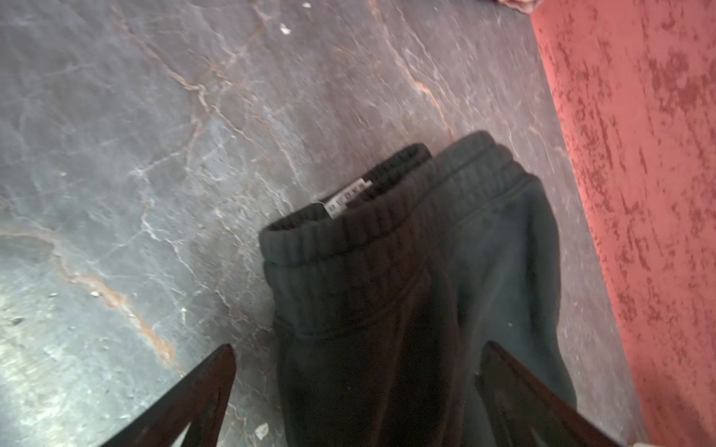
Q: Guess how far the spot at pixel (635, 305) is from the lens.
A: It's 40.7 cm away.
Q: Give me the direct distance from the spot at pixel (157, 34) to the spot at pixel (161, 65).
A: Around 1.6 cm.
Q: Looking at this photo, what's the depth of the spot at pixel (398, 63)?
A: 22.3 cm.
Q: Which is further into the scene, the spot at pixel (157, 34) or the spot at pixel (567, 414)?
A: The spot at pixel (157, 34) is further.
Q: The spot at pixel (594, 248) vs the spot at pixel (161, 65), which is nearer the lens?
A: The spot at pixel (161, 65) sits closer.
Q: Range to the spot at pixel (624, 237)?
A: 39.2 cm.
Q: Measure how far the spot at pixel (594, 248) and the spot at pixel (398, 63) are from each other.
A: Around 41.6 cm, point to point.
